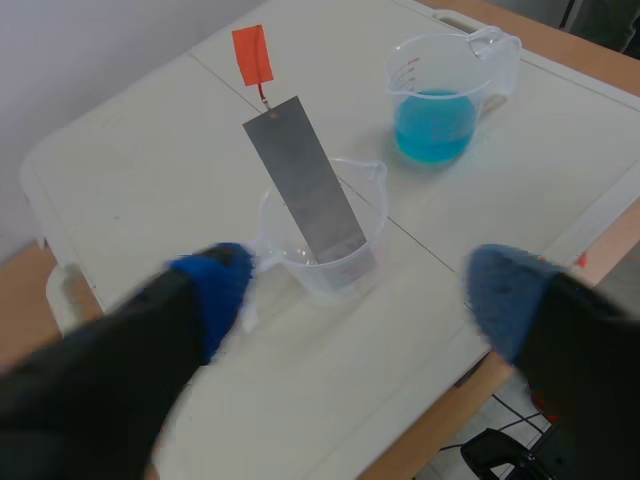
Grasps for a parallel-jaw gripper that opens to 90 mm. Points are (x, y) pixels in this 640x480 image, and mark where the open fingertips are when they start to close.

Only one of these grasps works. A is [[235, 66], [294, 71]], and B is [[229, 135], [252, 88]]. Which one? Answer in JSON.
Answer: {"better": "A", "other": "finger_hits_object"}

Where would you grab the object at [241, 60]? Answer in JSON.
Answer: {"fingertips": [[229, 83], [289, 63]]}

